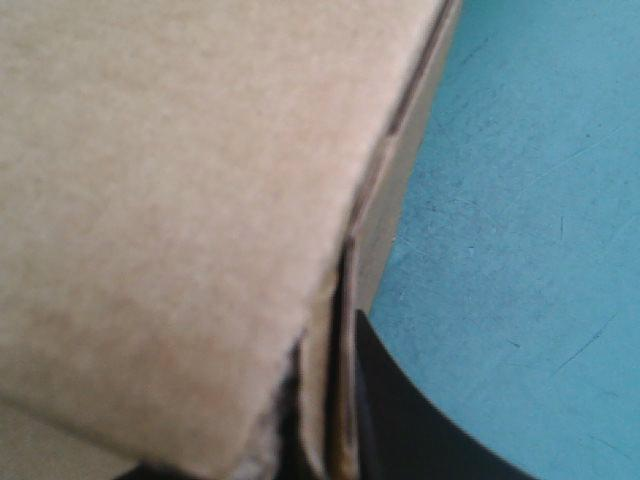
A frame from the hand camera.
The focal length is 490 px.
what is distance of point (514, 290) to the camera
Somewhere near 243 millimetres.
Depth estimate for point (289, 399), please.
Somewhere near 80 millimetres.
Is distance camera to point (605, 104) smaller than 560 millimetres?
yep
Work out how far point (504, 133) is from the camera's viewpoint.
That's 271 millimetres.
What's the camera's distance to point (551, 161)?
264 millimetres from the camera.
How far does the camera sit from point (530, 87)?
The depth is 279 millimetres.
